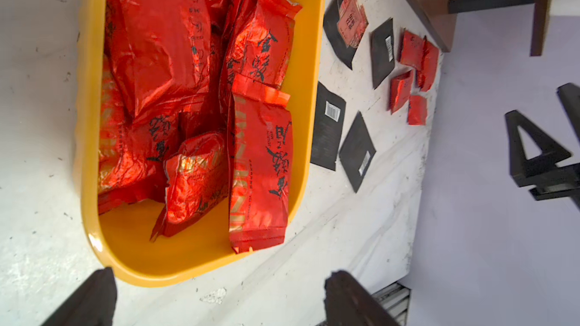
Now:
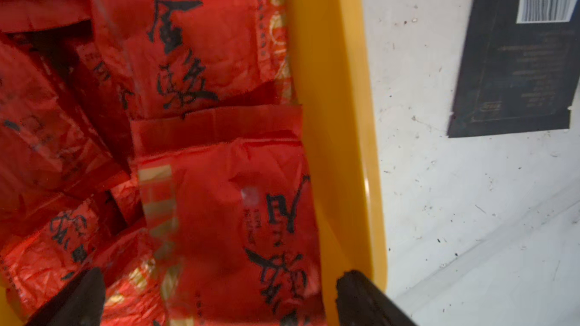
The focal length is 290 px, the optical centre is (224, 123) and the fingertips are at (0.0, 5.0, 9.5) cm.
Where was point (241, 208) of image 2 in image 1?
[267, 128]
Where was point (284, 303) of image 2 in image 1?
[280, 173]
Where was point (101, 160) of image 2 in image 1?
[205, 90]
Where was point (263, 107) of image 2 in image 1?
[278, 91]
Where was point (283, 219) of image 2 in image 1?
[281, 137]
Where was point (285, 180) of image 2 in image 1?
[282, 123]
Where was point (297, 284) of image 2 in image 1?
[285, 165]
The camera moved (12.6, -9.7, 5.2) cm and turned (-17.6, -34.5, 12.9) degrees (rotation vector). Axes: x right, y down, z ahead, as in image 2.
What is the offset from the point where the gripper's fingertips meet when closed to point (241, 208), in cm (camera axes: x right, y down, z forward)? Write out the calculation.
Match in image 1: (267, 128)
Lens distortion: small
Corrected for the turn = (267, 128) rotated by (17.6, 34.5, -12.9) degrees = (491, -22)
Parallax in x = 491 − 241 = 250 px
Pixels from centre = 491 − 224 = 267 px
Depth = (focal length × move right − pixels from centre × move ahead) / parallax = (290 × 12.6 − 267 × 5.2) / 250 = (3654 − 1388.4) / 250 = 2265.6 / 250 = 9.1 cm
Right of the camera ≈ 0.5 cm
Down from the camera ≈ 2.5 cm
Offset = (right, down, depth) − fingertips = (0.5, 2.5, 9.1) − (0.0, 5.0, 9.5) = (0.5, -2.5, -0.4) cm
Between the fingers? no
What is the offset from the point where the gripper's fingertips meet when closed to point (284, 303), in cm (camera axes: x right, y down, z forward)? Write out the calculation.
Match in image 1: (280, 173)
Lens distortion: small
Corrected for the turn = (280, 173) rotated by (17.6, 34.5, -12.9) degrees = (522, 37)
Parallax in y = 37 − 303 = -266 px
Pixels from centre = 37 − 123 = -86 px
Depth = (focal length × move down − pixels from centre × move ahead) / parallax = (290 × (-9.7) − (-86) × 5.2) / (-266) = (-2813 − (-447.2)) / (-266) = -2365.8 / (-266) = 8.9 cm
Right of the camera ≈ 1.8 cm
Down from the camera ≈ 5.2 cm
Offset = (right, down, depth) − fingertips = (1.8, 5.2, 8.9) − (0.0, 5.0, 9.5) = (1.8, 0.2, -0.6) cm
Between the fingers? yes
